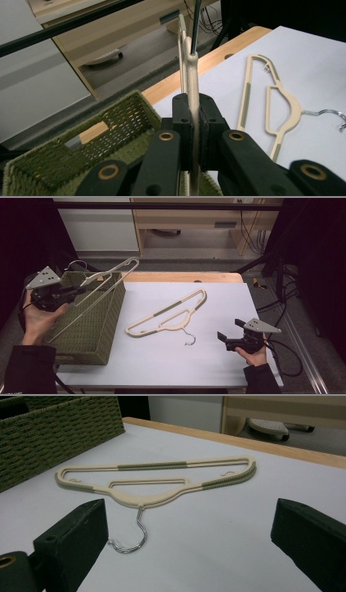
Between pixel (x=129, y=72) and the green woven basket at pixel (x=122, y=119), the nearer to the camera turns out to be the green woven basket at pixel (x=122, y=119).
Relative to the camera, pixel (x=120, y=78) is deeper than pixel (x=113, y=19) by 0.35 m.
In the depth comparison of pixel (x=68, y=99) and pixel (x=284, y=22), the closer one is pixel (x=284, y=22).
